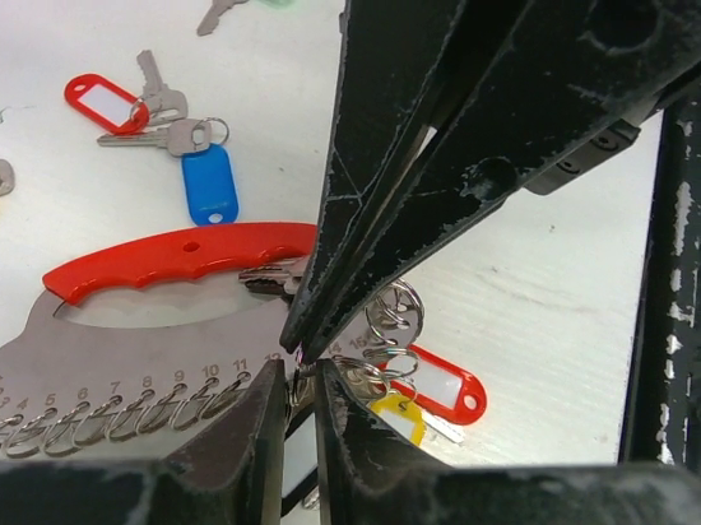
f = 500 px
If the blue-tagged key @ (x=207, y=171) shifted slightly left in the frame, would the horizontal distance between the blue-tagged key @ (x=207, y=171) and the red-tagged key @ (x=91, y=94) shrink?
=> yes
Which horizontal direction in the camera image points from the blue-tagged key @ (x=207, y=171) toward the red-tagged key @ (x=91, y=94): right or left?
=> left
